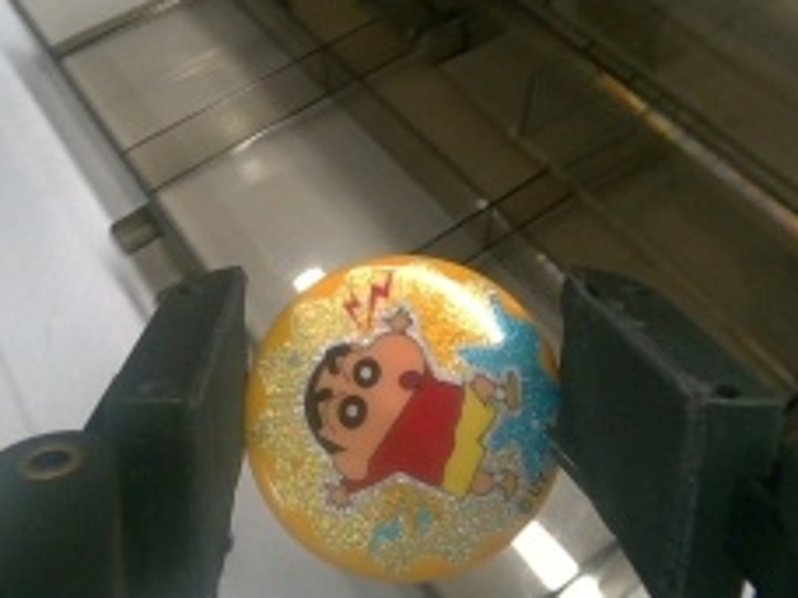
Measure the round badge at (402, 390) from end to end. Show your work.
Actual size ≈ 3.6 cm
Edge pixels: (402, 257), (402, 578)
Size in pixels = 578 − 257 = 321 px
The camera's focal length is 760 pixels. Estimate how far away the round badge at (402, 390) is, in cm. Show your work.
Depth = focal length × actual size / size in pixels = 760 × 3.6 / 321 = 8.5 cm
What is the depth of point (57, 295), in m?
0.195
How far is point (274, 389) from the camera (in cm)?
8.6
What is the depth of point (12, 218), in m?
0.211
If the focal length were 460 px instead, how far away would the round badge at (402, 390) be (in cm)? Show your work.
Depth = focal length × actual size / size in pixels = 460 × 3.6 / 321 = 5.2 cm
